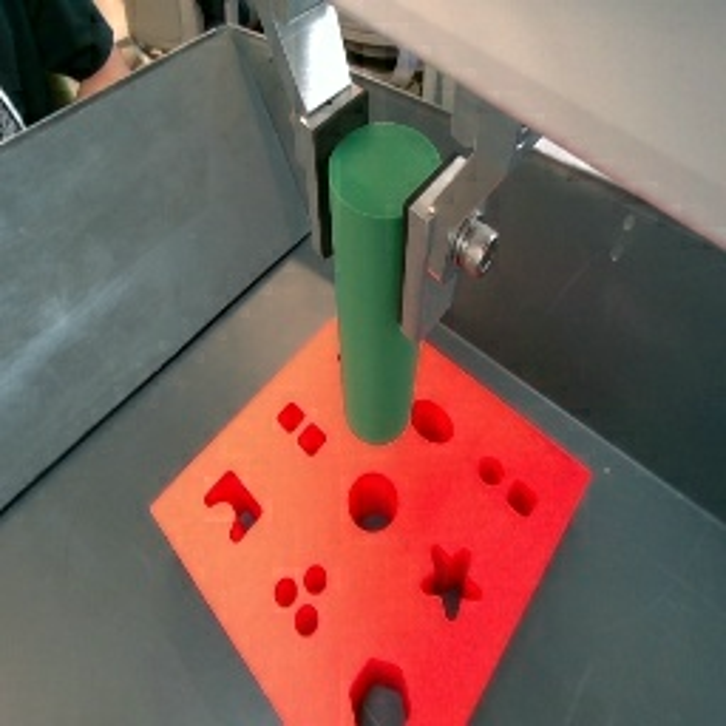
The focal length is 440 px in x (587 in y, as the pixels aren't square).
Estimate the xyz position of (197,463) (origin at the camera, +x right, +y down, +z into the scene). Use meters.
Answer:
(-0.121, 0.058, 0.339)

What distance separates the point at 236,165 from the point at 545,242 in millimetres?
342

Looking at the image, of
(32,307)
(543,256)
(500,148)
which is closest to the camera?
(500,148)

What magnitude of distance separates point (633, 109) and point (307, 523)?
0.919ft

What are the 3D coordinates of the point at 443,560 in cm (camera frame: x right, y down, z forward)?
(6.0, 10.0, 29.8)

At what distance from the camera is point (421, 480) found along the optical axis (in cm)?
32.0

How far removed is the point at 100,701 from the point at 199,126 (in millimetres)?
422

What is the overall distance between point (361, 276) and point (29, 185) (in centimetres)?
43.5

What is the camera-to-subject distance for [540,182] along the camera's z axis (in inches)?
13.88

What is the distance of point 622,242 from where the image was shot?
0.33 m

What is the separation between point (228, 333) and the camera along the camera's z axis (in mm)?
472

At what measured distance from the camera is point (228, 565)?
0.30m

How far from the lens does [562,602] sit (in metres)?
0.32

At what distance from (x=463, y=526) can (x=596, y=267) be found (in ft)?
0.61

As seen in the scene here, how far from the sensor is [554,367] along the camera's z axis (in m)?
0.40

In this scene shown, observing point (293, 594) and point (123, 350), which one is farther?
point (123, 350)

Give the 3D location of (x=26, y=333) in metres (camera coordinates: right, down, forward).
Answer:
(-0.302, -0.020, 0.403)

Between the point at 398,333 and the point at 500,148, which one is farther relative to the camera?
the point at 398,333

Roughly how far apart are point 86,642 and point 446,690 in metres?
0.26

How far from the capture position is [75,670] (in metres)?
0.32

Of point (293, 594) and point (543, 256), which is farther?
point (543, 256)

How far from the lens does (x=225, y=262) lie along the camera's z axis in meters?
0.49

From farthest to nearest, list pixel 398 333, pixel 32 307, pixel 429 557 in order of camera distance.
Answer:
pixel 32 307 > pixel 429 557 > pixel 398 333
